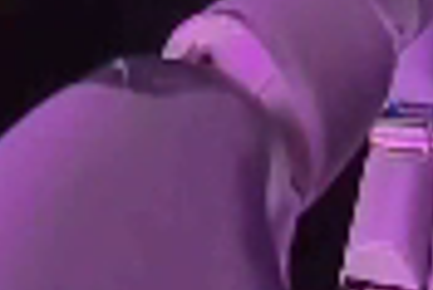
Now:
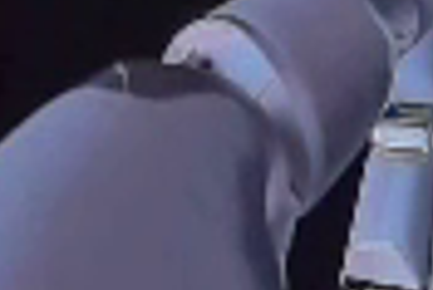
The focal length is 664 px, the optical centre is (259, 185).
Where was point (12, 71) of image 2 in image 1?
[16, 33]
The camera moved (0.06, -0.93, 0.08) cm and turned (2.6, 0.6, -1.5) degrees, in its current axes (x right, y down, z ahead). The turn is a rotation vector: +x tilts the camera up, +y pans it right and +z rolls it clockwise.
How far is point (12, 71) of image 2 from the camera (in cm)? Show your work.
Same point in image 1: (16, 33)
Lens distortion: too large to triangulate
Depth by eye ≈ 76.7 cm
